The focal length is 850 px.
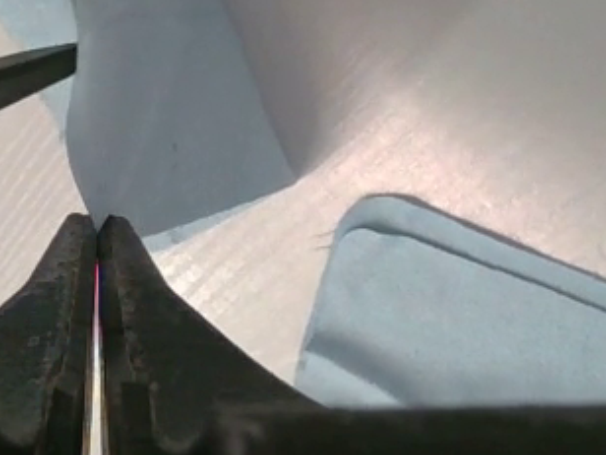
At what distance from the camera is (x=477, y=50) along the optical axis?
0.564ft

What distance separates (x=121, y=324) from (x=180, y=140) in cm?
9.6

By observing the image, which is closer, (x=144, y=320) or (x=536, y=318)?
(x=144, y=320)

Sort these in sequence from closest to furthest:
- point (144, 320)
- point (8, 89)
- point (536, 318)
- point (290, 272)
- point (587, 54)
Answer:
point (144, 320) < point (8, 89) < point (587, 54) < point (536, 318) < point (290, 272)

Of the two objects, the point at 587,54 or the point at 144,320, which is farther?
the point at 587,54

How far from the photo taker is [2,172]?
9.64 inches

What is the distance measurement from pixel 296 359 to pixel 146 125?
7.3cm

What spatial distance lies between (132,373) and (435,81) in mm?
113

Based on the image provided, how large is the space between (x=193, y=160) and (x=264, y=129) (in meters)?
0.02

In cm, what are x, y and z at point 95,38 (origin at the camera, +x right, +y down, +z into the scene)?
(-4.3, -3.9, 16.9)

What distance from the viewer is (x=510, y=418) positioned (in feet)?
0.12

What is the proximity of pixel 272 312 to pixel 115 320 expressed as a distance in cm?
12.3

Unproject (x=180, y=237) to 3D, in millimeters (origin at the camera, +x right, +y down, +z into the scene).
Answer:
(-32, 3, 221)

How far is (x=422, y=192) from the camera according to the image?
188 millimetres

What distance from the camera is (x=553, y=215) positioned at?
0.18 meters

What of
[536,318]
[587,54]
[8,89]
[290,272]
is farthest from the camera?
[290,272]

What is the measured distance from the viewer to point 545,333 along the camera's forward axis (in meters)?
0.19

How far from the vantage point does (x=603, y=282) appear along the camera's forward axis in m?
0.18

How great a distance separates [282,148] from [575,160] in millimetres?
61

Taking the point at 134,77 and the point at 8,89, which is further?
the point at 134,77

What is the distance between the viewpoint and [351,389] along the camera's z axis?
211 mm

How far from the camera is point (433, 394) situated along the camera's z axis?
0.665 ft

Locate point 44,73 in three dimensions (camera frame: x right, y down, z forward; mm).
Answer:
(-47, -28, 147)
